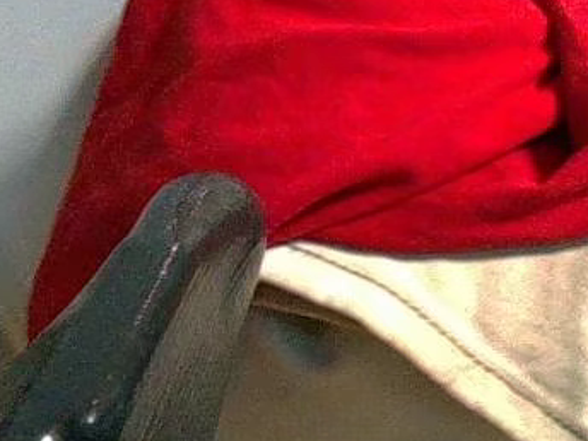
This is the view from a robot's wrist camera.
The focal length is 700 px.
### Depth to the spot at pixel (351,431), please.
around 23.3 centimetres

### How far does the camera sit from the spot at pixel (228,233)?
around 9.0 centimetres

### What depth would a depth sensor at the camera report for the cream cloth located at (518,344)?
around 20.0 centimetres

